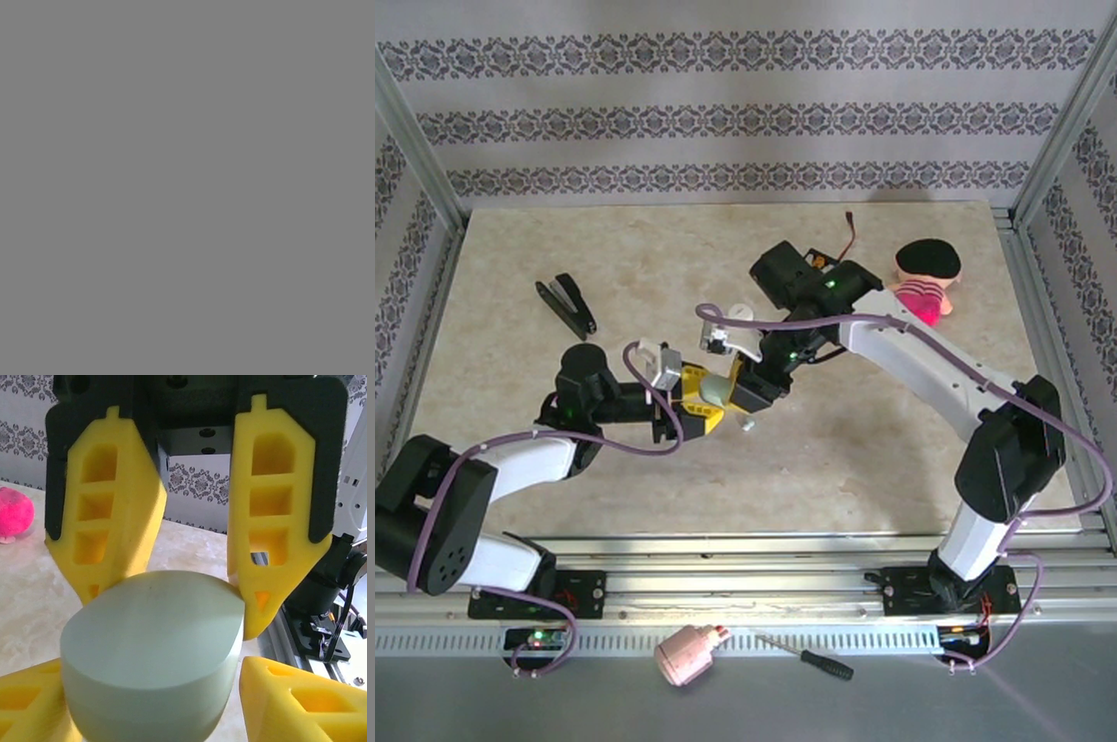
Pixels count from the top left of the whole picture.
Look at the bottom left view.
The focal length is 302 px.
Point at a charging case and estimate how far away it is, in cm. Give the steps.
Pixel: (154, 654)
Endpoints: (60, 656), (238, 656)
Size in the image = 238 − 60 = 178 px
True size ≈ 3.9 cm
Depth = focal length × true size ÷ size in the image = 302 × 3.9 ÷ 178 = 6.6 cm
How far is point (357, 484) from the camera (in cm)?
34.0
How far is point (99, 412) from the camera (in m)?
0.084
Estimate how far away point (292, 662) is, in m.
0.370
